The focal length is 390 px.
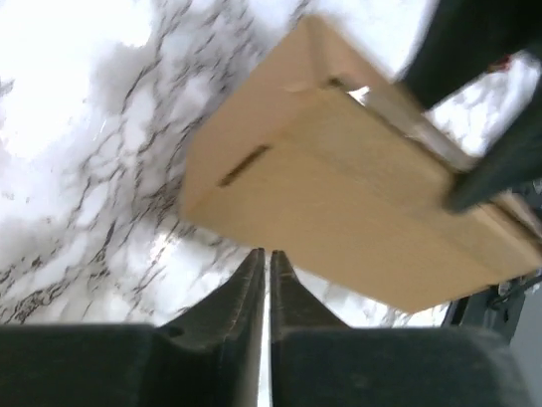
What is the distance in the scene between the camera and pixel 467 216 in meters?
0.173

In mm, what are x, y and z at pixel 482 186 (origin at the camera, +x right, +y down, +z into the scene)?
(87, -7, 156)

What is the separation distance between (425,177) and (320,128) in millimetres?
50

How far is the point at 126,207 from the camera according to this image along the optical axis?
198mm

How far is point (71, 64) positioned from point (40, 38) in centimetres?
1.5

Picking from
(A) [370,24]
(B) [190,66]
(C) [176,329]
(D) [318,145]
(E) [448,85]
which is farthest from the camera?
(A) [370,24]

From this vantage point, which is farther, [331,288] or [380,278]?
[331,288]

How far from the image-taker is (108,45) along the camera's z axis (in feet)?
0.641

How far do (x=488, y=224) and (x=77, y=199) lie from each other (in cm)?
19.3

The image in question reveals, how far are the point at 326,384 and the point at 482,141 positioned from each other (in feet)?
1.615

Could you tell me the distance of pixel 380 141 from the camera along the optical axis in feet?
0.459

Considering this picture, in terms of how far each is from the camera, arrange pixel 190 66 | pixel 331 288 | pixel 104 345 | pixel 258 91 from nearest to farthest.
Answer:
pixel 104 345, pixel 258 91, pixel 190 66, pixel 331 288

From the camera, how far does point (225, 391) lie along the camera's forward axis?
6.1cm

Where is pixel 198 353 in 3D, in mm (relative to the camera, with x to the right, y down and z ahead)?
(-8, 17, 44)

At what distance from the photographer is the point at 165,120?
0.697 feet

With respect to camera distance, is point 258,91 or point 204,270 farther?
point 204,270

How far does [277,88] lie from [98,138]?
0.096 meters

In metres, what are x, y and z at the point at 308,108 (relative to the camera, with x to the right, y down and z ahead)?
(0.013, -0.032, 0.132)

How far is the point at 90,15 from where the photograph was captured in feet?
0.626

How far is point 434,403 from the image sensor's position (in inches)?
1.12

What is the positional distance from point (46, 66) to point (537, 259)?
262 millimetres

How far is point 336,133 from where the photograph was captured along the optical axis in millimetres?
138

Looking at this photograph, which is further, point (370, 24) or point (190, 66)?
point (370, 24)
